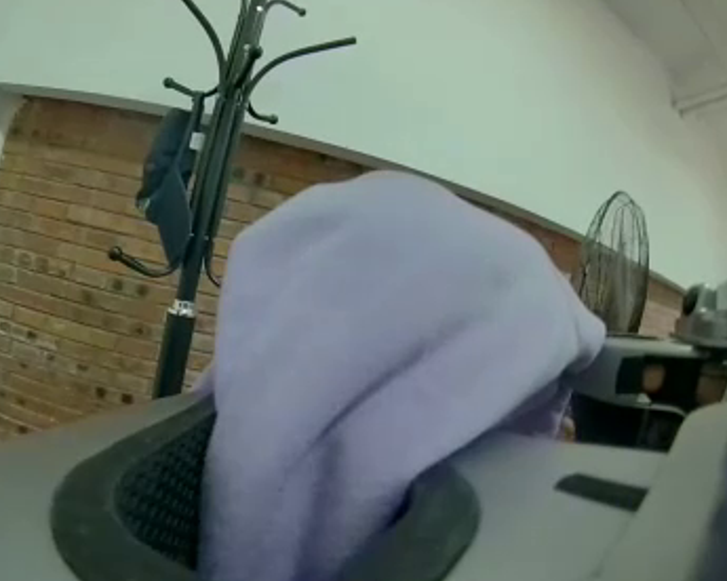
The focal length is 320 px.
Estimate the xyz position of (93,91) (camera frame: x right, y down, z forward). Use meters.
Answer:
(-0.650, -0.506, 0.504)

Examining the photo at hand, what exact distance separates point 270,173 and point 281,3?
47.7 centimetres

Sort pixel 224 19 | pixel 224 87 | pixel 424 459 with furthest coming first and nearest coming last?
1. pixel 224 19
2. pixel 224 87
3. pixel 424 459

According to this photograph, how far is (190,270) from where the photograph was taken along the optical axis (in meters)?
0.448

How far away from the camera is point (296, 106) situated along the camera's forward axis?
746mm

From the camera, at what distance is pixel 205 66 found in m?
0.622

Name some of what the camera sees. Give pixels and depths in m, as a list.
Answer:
- cloth (371, 398): 0.095 m

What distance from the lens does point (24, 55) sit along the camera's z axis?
14.79 inches

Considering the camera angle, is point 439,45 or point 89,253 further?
point 439,45

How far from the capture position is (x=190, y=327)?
0.463m

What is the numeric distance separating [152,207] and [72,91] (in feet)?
1.900

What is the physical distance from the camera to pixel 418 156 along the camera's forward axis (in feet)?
2.997

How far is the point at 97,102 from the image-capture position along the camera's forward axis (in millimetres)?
560

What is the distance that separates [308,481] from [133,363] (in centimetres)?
94.8

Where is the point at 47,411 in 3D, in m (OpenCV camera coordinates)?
(-0.938, 0.445, 0.664)

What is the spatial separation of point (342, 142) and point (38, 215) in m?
0.932

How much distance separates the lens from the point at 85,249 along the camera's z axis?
26.21 inches
